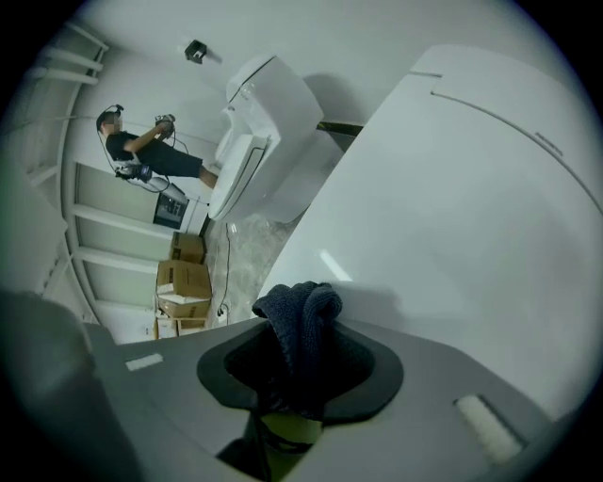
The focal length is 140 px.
Relative to the camera, the point at (249, 341) sits at a depth of 6.4 cm.
Between the point at (187, 228) and the point at (363, 275), the distance is 294.9 cm.
In this image, the depth of the point at (265, 245) is roughly 104.6 cm.
In this image, the depth of the point at (420, 147) is roughly 9.0 cm.
The estimated distance from the point at (265, 245) to the point at (420, 147) is 103.3 cm.
From where the picture was taken, the point at (363, 275) is about 11.4 cm away.
In camera coordinates, the point at (296, 196) has a depth of 76.3 cm.
The camera is separated from the point at (338, 171) by 14.7 cm.
